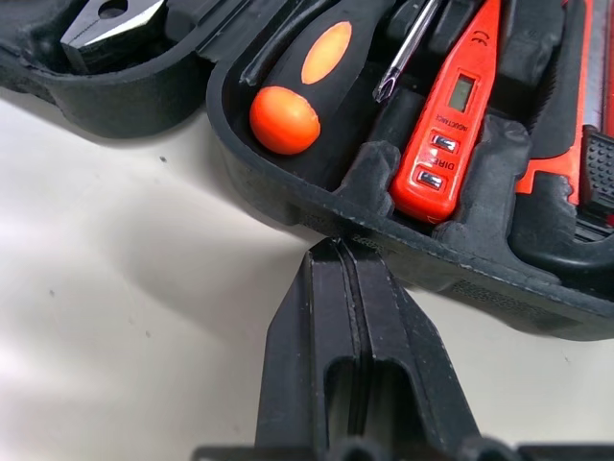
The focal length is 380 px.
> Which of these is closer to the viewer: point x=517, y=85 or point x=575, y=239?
point x=575, y=239
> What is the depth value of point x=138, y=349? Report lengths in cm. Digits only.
9.5
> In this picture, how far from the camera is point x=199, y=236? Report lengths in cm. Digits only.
10.7
